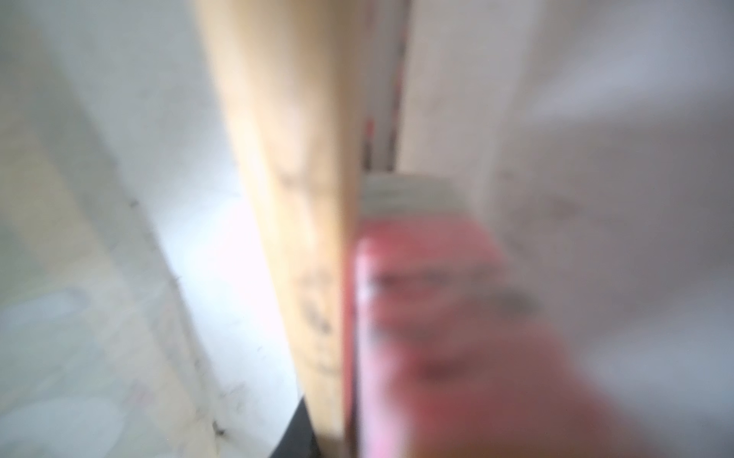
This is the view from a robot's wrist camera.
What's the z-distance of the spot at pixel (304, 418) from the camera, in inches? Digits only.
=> 2.7
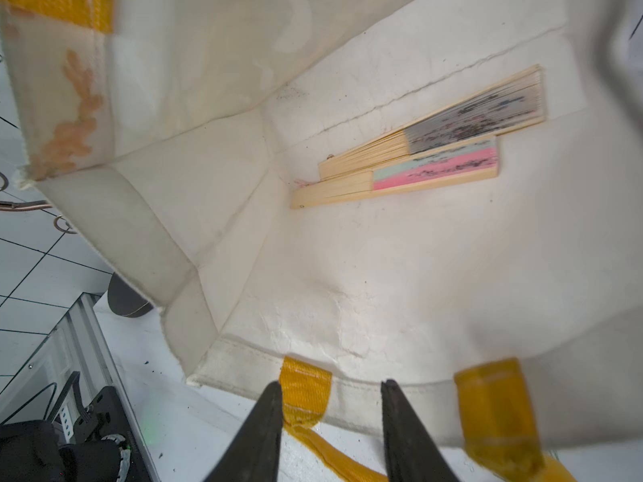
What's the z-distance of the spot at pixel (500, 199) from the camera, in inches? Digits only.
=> 7.7
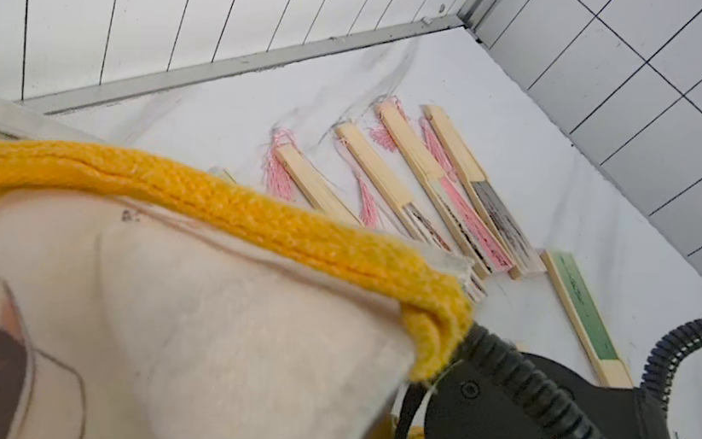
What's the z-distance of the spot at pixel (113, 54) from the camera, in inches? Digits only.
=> 19.2
